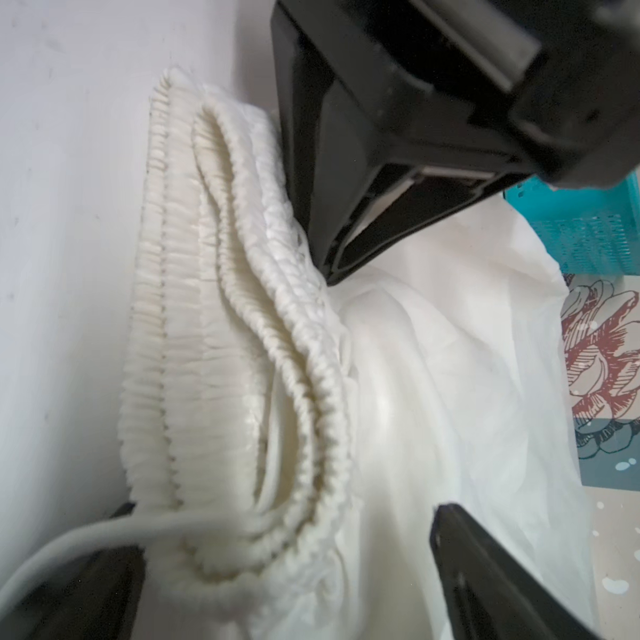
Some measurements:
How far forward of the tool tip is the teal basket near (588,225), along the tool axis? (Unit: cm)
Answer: 30.5
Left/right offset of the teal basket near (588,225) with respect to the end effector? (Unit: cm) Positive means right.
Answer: +30.2
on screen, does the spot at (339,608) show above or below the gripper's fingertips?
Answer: below
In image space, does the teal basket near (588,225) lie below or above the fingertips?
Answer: above
